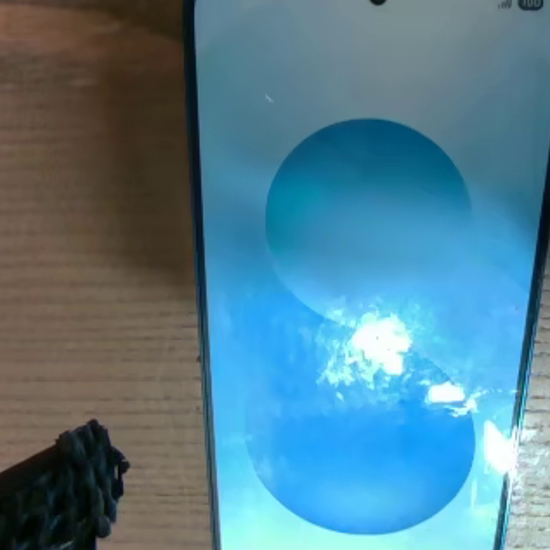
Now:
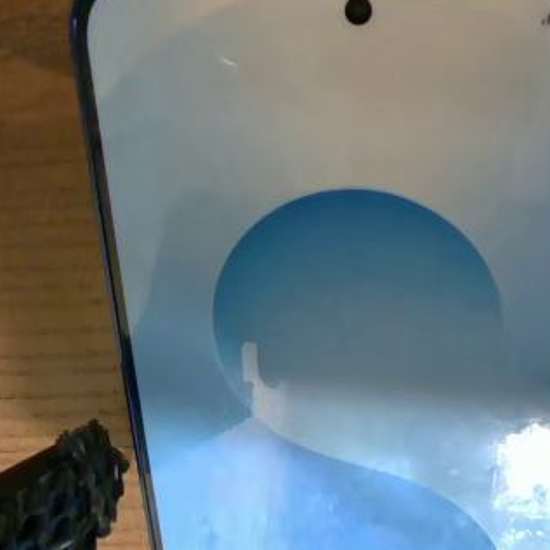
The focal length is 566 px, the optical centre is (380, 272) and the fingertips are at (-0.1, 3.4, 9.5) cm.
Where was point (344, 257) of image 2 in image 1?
[361, 170]
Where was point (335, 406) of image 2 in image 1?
[349, 284]
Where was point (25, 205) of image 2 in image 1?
[129, 132]
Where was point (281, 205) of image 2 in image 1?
[321, 129]
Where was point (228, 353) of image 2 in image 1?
[275, 243]
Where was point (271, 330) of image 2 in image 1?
[307, 224]
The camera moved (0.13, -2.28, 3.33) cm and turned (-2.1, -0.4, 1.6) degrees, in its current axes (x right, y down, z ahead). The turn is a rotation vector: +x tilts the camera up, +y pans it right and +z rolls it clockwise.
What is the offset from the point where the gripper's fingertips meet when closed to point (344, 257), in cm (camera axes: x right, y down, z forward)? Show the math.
Match in image 1: (361, 170)
Lens distortion: small
Corrected for the turn = (361, 170) rotated by (2.1, 0.4, -1.6) degrees = (362, 149)
Disparity in y = 149 - 257 = -108 px
Pixels from centre = 149 - 272 = -123 px
Depth = (focal length * move down - pixels from centre * move ahead) / disparity = (566 * (-2.28) - (-123) * 3.33) / (-108) = (-1290.48 - (-409.59)) / (-108) = -880.89 / (-108) = 8.2 cm
Right of the camera = (x - centre x) * depth / focal length = (344 - 380) * 8.2 / 566 = -0.5 cm
Down from the camera = (y - centre y) * depth / focal length = (257 - 272) * 8.2 / 566 = -0.2 cm
From the fingertips = (right, down, depth) - fingertips = (-0.5, -0.2, 8.2) - (-0.1, 3.4, 9.5) = (-0.4, -3.6, -1.3) cm
Is that point where the fingertips would close? no
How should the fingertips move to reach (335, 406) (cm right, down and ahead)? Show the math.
Match in image 1: (349, 284)
Lens distortion: small
Corrected for the turn = (349, 284) rotated by (2.1, 0.4, -1.6) degrees = (353, 264)
Disparity in y = 264 - 406 = -142 px
Pixels from centre = 264 - 272 = -8 px
Depth = (focal length * move down - pixels from centre * move ahead) / disparity = (566 * (-2.28) - (-8) * 3.33) / (-142) = (-1290.48 - (-26.64)) / (-142) = -1263.84 / (-142) = 8.9 cm
Right of the camera = (x - centre x) * depth / focal length = (335 - 380) * 8.9 / 566 = -0.7 cm
Down from the camera = (y - centre y) * depth / focal length = (406 - 272) * 8.9 / 566 = 2.1 cm
From the fingertips = (right, down, depth) - fingertips = (-0.7, 2.1, 8.9) - (-0.1, 3.4, 9.5) = (-0.6, -1.3, -0.6) cm
Is that point where the fingertips would close? maybe
